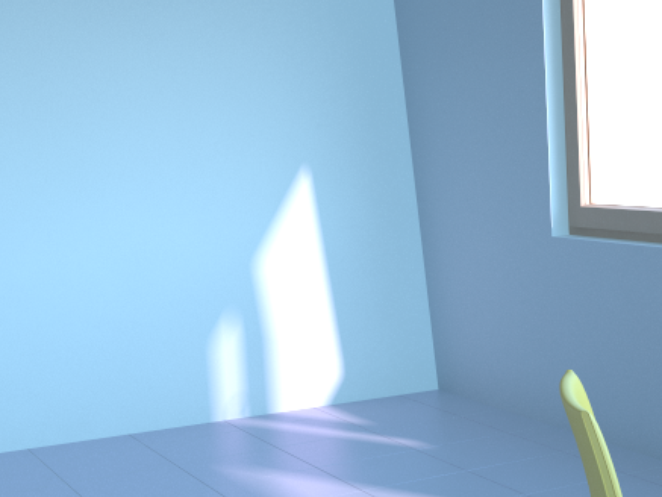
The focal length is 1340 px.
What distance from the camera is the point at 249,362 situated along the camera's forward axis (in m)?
5.44

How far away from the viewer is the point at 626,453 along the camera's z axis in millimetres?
4526

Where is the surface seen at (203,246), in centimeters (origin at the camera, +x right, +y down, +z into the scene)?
(-51, -1, 538)

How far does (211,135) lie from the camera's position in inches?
214

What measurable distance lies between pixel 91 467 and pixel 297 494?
0.90 metres

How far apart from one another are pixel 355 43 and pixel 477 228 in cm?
100

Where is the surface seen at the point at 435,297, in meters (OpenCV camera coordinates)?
(0.45, 0.21, 5.72)

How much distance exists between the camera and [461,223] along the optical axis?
5.47 metres

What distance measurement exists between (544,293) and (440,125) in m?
0.96

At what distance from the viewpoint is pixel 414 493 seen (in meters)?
4.21

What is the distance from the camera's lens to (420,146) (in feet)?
18.8

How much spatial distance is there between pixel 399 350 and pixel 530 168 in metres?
1.13

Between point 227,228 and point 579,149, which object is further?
point 227,228

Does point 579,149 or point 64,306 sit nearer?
point 579,149

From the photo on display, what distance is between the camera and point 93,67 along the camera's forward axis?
17.2 ft

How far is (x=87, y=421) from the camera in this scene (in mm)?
5213

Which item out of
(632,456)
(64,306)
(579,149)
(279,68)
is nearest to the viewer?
(632,456)

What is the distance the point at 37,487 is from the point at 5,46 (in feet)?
5.51

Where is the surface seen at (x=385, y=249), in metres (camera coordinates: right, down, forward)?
(0.23, 0.00, 5.71)

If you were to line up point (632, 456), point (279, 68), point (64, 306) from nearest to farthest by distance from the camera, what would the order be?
point (632, 456) < point (64, 306) < point (279, 68)

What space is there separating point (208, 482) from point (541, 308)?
1.41 meters

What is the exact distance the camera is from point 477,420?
515cm

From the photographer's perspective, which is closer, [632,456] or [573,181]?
[632,456]
